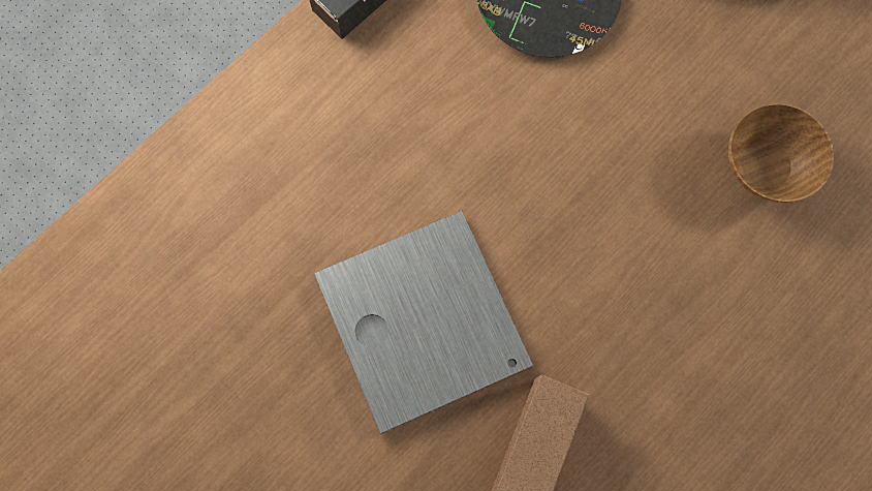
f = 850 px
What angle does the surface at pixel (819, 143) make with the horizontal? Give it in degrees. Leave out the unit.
69
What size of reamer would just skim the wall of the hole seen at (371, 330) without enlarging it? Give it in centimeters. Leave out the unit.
2.8
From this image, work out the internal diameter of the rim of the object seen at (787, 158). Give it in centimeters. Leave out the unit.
8.6
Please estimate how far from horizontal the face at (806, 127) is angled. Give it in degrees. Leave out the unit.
66
